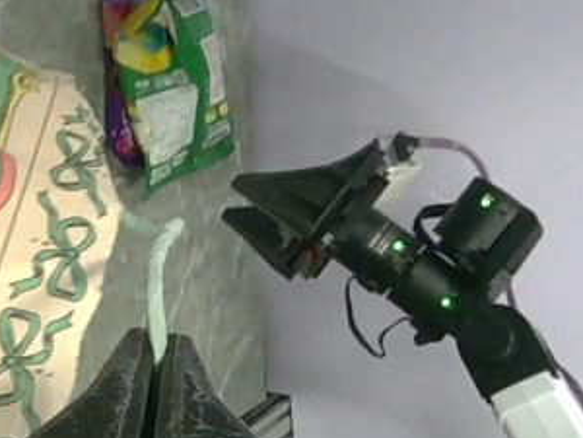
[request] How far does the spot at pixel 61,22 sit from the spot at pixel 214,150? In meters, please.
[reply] About 0.191 m apart.
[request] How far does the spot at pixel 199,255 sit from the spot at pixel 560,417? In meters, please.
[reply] About 0.371 m apart.
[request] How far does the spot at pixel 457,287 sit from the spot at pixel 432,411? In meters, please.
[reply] About 0.320 m apart.
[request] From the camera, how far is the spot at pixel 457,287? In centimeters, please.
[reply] Its depth is about 61.7 cm.
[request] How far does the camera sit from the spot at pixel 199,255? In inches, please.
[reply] It's roughly 30.5 in from the lens.
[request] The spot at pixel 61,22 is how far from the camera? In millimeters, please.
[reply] 585 mm, roughly.
